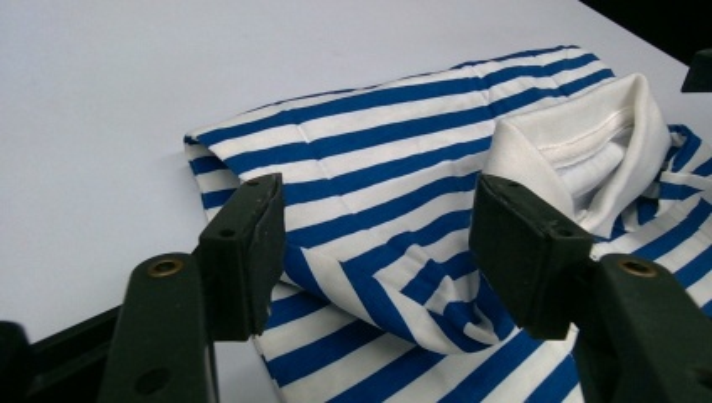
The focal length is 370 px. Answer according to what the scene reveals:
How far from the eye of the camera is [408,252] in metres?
0.141

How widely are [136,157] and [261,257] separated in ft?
0.393

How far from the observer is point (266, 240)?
8.4 cm

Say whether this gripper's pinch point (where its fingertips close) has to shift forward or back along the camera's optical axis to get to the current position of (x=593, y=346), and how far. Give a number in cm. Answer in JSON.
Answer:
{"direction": "back", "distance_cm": 4.6}

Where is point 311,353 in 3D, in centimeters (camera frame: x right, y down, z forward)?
(-1.6, 5.3, 12.8)

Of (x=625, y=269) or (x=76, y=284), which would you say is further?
(x=76, y=284)

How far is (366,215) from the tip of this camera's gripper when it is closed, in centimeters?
4.4

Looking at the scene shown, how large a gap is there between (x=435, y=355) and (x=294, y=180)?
8.7 cm

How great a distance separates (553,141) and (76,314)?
18.9 centimetres

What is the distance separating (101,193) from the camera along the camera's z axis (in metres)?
0.149

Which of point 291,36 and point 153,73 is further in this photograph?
point 291,36

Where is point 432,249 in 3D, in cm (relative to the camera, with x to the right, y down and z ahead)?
(3.2, 2.0, 15.2)

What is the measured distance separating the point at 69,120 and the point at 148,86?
4.2 cm

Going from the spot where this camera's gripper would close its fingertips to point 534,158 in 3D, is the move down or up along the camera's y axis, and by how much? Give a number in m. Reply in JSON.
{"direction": "up", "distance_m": 0.022}

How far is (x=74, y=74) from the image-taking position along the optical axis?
18.8cm

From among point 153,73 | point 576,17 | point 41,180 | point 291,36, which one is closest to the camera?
point 41,180

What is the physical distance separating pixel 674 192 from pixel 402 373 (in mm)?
177

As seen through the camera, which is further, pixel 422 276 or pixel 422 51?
pixel 422 51

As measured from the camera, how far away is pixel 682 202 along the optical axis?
0.786 ft

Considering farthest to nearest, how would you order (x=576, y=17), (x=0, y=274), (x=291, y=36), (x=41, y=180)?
(x=576, y=17) > (x=291, y=36) > (x=41, y=180) > (x=0, y=274)

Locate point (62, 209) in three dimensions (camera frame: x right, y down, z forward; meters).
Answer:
(-0.114, 0.003, 0.141)

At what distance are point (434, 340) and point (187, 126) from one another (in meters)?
0.152

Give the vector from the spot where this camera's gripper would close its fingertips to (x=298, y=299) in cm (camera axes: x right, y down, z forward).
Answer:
(-3.2, 3.0, 2.6)

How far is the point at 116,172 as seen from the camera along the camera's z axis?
15.7cm

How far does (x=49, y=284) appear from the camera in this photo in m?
0.122

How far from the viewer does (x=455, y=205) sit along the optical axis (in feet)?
0.577

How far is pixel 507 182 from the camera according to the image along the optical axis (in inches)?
3.90
